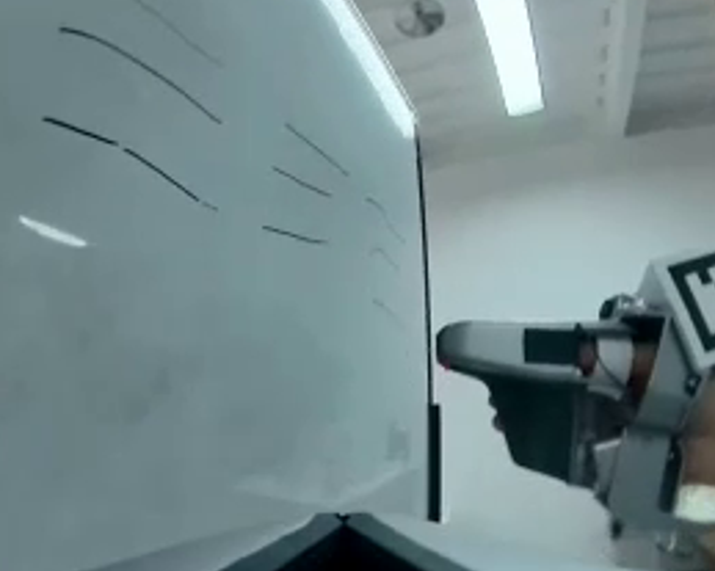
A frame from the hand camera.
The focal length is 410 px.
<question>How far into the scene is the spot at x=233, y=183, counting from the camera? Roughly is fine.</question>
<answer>About 31 cm.</answer>
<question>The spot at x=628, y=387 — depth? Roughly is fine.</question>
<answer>About 21 cm.</answer>
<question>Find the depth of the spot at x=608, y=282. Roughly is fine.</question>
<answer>About 259 cm.</answer>
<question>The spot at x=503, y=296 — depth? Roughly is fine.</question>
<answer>About 278 cm.</answer>
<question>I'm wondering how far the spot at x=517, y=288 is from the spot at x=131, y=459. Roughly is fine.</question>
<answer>About 284 cm.</answer>
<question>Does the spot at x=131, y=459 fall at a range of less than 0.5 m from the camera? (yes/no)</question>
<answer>Yes.</answer>
